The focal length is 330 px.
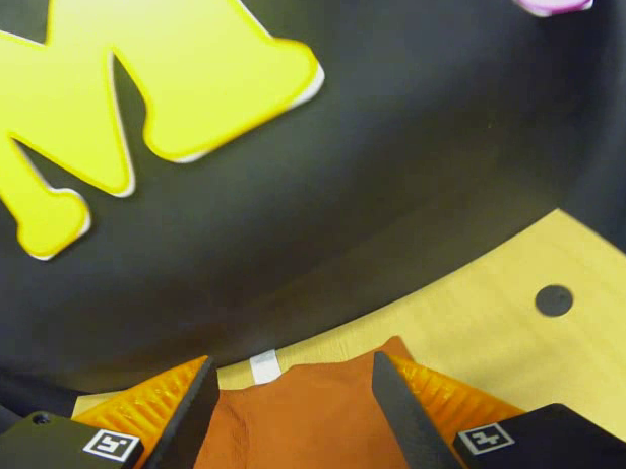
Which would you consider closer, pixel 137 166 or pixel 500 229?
pixel 137 166

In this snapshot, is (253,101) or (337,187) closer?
(253,101)

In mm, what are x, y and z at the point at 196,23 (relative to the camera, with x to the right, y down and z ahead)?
(-97, -205, 211)

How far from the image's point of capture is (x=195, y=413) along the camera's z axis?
0.10 meters

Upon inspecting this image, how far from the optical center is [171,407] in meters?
0.09

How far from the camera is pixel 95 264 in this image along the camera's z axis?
0.32 meters

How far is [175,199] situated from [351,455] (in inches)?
14.83

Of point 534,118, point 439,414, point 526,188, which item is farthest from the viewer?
point 526,188

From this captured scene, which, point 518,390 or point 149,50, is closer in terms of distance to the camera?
point 149,50

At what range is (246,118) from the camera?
0.27m

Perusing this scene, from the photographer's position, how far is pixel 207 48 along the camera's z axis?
8.90 inches

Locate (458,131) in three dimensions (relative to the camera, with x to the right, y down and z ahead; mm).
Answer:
(164, -128, 320)

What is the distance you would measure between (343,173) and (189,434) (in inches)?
11.19

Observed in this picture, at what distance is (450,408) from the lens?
92 millimetres

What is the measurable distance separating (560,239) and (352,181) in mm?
395

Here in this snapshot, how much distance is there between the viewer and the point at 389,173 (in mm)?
332

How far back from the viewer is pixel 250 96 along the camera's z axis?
0.26m

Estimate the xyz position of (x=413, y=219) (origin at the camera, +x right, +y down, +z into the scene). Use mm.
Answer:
(122, -20, 384)

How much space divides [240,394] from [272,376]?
0.06 m

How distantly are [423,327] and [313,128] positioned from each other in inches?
13.73

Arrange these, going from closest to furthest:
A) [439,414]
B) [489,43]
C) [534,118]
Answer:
[439,414] < [489,43] < [534,118]

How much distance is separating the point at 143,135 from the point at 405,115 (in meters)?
0.25

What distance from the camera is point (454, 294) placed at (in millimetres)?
463
